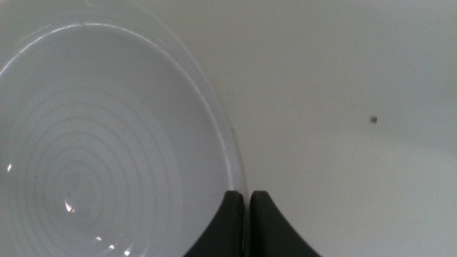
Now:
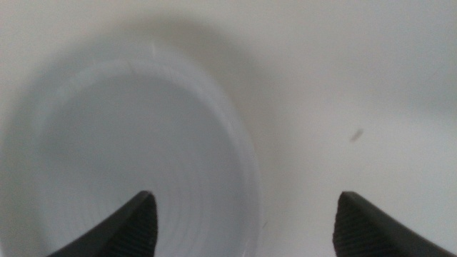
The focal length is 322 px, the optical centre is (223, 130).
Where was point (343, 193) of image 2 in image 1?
on the gripper
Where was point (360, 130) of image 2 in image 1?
[381, 114]
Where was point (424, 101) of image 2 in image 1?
[453, 82]
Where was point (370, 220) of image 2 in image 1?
on the gripper
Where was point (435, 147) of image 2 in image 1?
out of view
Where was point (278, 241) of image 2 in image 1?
hidden
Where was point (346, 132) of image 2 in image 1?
[365, 115]
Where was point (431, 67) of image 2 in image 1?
out of view
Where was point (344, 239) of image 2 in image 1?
on the gripper
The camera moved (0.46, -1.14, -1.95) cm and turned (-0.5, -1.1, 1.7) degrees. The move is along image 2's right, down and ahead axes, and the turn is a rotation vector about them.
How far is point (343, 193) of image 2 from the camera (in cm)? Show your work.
In image 1: it moves with the camera, so can't triangulate
Depth ≈ 11.4 cm
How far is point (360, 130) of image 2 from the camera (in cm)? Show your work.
In image 1: (381, 114)
Lens distortion: small
Without the rotation = (381, 114) rotated by (0.5, 1.1, -1.7) degrees = (388, 106)
Shift in x = 388 - 360 = 28 px
Pixels from centre = 388 - 223 = 165 px
Depth = (focal length * move right - pixels from centre * move ahead) / shift = (322 * 0.46 - 165 * (-1.95)) / 28 = (148.12 - (-321.75)) / 28 = 469.87 / 28 = 16.8 cm
